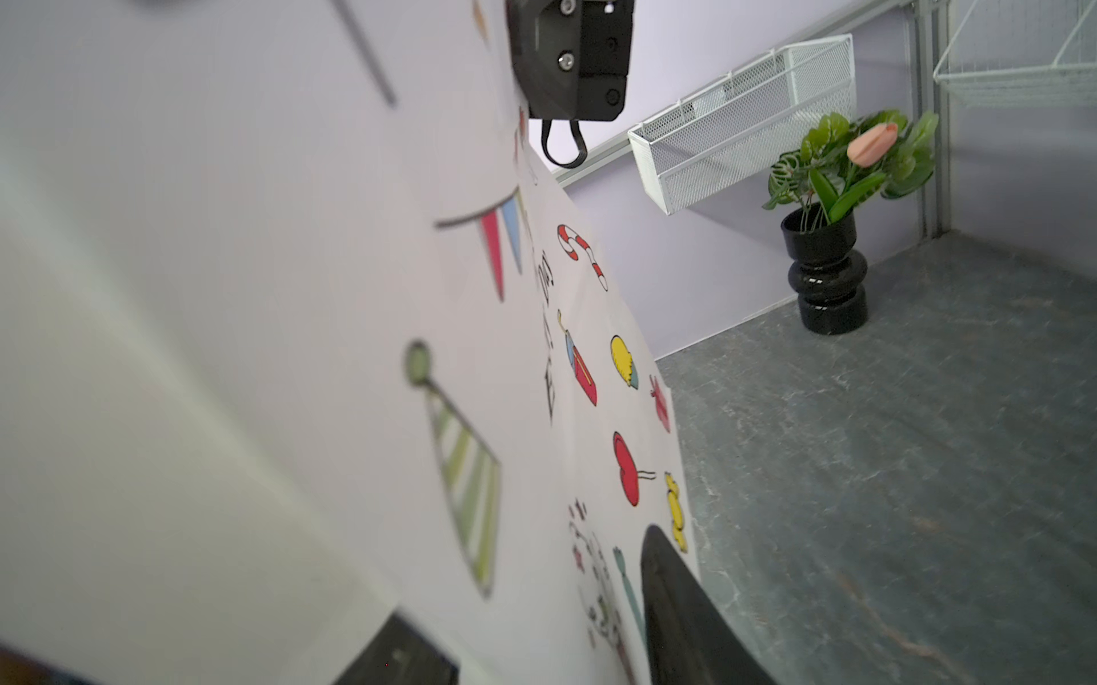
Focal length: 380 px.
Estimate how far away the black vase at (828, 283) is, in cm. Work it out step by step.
True size ≈ 17.2 cm
Edge pixels: (821, 226), (835, 334)
Size in pixels = √((835 − 821)² + (334 − 226)²) = 109 px
Depth = focal length × true size / size in pixels = 380 × 17.2 / 109 = 60.0 cm
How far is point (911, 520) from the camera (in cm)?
39.3
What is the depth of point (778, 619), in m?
0.384
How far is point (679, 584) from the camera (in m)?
0.074
